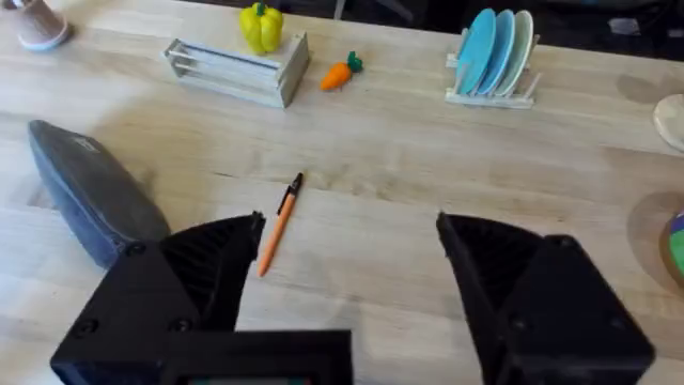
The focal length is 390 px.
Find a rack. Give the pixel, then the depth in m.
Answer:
(490,101), 0.579 m

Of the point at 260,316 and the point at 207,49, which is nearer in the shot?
the point at 260,316

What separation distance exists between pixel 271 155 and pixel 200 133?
11.6 centimetres

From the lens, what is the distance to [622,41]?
177.3cm

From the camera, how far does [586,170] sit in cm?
54.2

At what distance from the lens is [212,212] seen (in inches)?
20.67

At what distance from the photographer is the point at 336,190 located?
535mm

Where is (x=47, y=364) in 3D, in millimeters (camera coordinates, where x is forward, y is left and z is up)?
(452, 346, -205)

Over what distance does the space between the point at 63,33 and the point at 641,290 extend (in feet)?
3.030

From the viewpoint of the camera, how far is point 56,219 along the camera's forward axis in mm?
525

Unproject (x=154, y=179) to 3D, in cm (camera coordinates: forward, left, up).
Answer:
(54.7, 26.9, 1.1)

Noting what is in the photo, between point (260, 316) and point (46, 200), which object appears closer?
point (260, 316)

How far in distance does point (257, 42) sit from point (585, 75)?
50.2 centimetres

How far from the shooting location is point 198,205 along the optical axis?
0.529 m

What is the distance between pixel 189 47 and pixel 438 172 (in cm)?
40.8

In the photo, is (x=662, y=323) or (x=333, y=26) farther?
(x=333, y=26)

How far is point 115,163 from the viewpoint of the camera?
0.532m

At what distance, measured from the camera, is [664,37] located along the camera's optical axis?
175.6 cm
